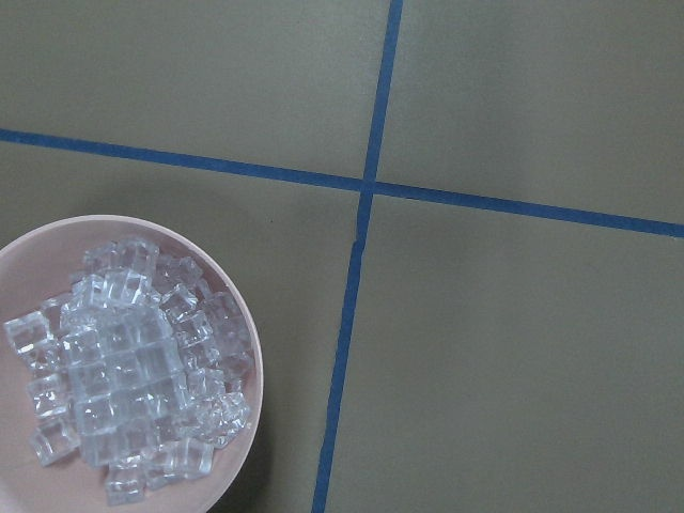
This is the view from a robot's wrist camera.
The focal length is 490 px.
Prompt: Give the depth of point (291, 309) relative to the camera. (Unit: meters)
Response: 0.392 m

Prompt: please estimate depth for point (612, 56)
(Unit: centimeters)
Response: 39.6 cm

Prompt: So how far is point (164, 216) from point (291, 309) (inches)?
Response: 5.0 in

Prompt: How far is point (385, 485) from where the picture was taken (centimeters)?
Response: 38.1 cm

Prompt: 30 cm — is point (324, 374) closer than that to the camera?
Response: nope

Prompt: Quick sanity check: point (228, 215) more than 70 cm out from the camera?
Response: nope

